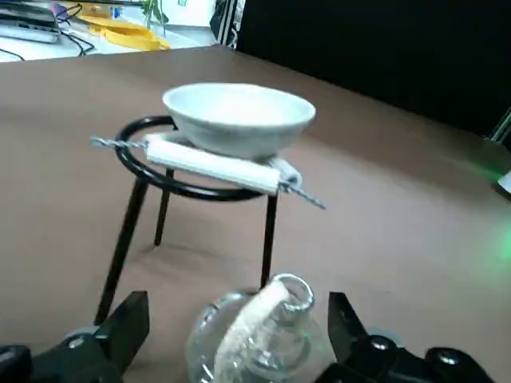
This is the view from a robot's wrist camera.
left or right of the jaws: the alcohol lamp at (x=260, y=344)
right

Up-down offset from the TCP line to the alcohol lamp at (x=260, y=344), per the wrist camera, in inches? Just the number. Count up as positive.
-0.3

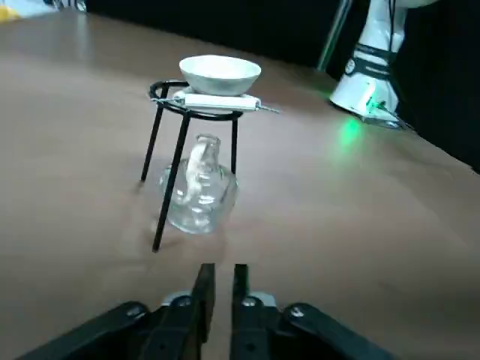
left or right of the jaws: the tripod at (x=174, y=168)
left

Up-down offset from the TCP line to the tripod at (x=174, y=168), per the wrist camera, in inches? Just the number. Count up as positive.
+2.1

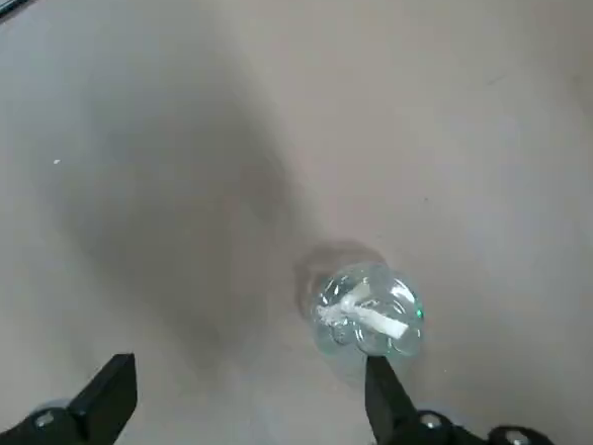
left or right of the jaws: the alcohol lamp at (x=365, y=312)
right

